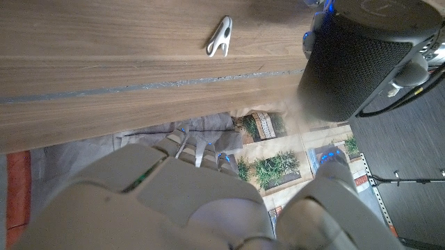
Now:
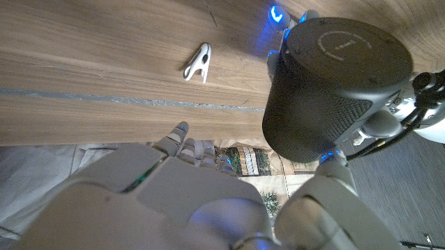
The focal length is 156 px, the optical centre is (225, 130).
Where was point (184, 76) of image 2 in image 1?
[207, 52]
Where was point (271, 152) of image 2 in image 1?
[285, 114]
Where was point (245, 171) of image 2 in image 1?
[262, 135]
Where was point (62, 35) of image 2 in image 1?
[106, 35]
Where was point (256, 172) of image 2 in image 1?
[273, 135]
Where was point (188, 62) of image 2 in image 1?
[210, 38]
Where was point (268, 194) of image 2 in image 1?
[286, 153]
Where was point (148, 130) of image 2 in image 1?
[172, 110]
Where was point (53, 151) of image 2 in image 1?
[96, 142]
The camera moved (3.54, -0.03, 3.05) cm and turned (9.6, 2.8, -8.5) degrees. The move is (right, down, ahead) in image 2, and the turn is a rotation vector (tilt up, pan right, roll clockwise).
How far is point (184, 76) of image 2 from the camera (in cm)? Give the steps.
Same point in image 1: (207, 52)
Lens distortion: small, but non-square pixels can throw off triangulation
Estimated depth ≈ 23.6 cm
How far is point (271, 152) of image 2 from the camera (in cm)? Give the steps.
Same point in image 1: (285, 114)
Lens distortion: small
Without the rotation = (285, 114) rotated by (-9.6, -2.8, 8.5) degrees = (276, 149)
Parallax in x = 276 - 271 = 5 px, too small to triangulate
Estimated depth ≈ 75.9 cm
